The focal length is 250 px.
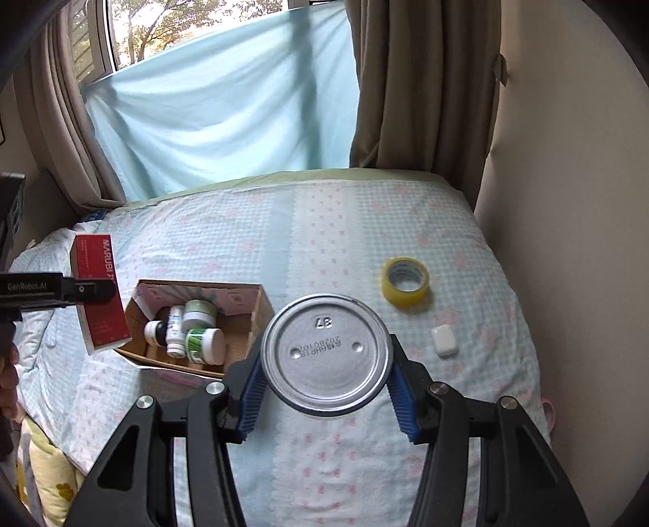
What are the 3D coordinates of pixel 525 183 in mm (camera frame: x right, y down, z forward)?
(576, -270, 499)

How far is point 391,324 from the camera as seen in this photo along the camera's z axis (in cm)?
44.5

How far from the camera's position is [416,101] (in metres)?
0.582

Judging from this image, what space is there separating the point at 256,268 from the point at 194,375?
0.288 meters

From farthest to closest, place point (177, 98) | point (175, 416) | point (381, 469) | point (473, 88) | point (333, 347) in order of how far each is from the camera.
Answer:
point (177, 98) > point (473, 88) > point (381, 469) > point (333, 347) > point (175, 416)

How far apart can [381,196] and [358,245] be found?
202mm

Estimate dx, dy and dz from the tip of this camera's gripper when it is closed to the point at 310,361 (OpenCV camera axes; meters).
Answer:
(-0.006, -0.005, -0.040)

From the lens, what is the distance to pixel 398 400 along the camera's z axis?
7.9 centimetres

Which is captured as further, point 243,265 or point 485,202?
point 485,202

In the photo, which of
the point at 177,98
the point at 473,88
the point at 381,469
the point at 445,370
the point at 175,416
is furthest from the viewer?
the point at 177,98

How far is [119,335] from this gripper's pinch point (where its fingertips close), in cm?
19.7

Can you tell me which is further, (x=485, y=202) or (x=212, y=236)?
(x=485, y=202)

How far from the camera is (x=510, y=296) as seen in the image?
449 mm

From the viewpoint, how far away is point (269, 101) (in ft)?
2.499

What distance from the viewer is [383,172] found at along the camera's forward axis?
0.755m

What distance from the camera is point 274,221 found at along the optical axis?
0.643m

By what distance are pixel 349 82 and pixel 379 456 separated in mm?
1068

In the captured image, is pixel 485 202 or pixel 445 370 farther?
pixel 485 202

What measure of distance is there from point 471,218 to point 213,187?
2.828ft

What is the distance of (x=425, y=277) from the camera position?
45.7cm

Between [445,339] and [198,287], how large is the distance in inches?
18.16

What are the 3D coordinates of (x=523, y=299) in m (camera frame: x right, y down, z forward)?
(0.582, 0.065, 0.553)

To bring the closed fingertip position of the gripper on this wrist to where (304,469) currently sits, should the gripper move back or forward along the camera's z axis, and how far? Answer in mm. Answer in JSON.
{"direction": "forward", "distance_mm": 170}

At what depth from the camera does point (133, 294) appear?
414 mm

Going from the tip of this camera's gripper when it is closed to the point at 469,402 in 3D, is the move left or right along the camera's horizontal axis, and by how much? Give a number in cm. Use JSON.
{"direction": "right", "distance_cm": 4.9}

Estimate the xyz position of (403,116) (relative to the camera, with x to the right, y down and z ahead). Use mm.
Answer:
(244, -492, 620)

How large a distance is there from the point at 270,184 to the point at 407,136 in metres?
0.475
